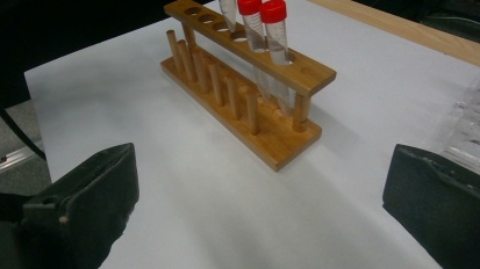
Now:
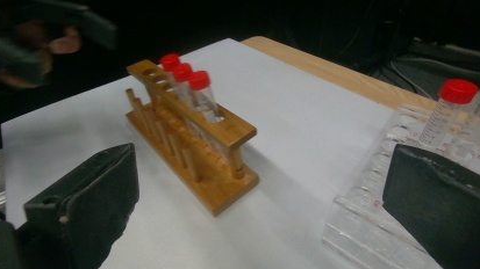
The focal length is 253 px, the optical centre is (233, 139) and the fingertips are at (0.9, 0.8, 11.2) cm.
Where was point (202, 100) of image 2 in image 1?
[273, 37]
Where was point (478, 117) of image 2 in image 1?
out of view
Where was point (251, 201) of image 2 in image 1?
[314, 156]
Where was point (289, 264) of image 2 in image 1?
[366, 222]
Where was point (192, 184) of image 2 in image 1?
[248, 137]
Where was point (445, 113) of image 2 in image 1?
out of view
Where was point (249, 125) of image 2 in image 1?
[327, 68]
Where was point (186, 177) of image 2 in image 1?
[240, 129]
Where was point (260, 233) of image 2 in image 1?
[329, 190]
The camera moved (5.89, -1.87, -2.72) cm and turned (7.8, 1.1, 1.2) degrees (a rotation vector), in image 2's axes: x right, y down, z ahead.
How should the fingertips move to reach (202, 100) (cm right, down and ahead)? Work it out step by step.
In image 1: (273, 37)
Lens distortion: small
With the camera's turn undone = (273, 37) rotated by (-7.8, -1.1, -1.2) degrees = (265, 75)
Shift in x = 265 - 202 = 63 px
Pixels from centre = 265 - 233 = 32 px
Depth = (focal length * move right - pixels from centre * move ahead) / shift = (253 * 5.89 - 32 * (-2.72)) / 63 = (1490.17 - (-87.04)) / 63 = 1577.21 / 63 = 25.0 cm
Right of the camera = (x - centre x) * depth / focal length = (202 - 233) * 25.0 / 253 = -3.1 cm
Down from the camera = (y - centre y) * depth / focal length = (100 - 139) * 25.0 / 253 = -3.9 cm
From the fingertips = (right, down, depth) - fingertips = (-3.1, -3.9, 25.0) - (0.9, 0.8, 11.2) = (-4.0, -4.7, 13.8) cm
Between the fingers? no
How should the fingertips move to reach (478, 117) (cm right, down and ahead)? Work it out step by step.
In image 1: out of view, so can't triangulate
Depth by eye ≈ 21.2 cm
Right of the camera = (x - centre x) * depth / focal length = (478 - 233) * 21.2 / 253 = 20.5 cm
Down from the camera = (y - centre y) * depth / focal length = (117 - 139) * 21.2 / 253 = -1.8 cm
From the fingertips = (right, down, depth) - fingertips = (20.5, -1.8, 21.2) - (0.9, 0.8, 11.2) = (19.6, -2.6, 10.0) cm
Between the fingers? no
